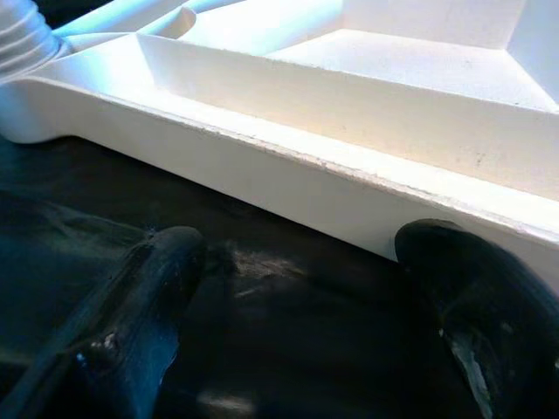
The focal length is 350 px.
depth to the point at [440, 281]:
79 millimeters
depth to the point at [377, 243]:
104 millimeters
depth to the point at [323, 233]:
124 millimeters
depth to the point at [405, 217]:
93 millimeters
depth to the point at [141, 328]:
63 millimeters
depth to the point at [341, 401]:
83 millimeters
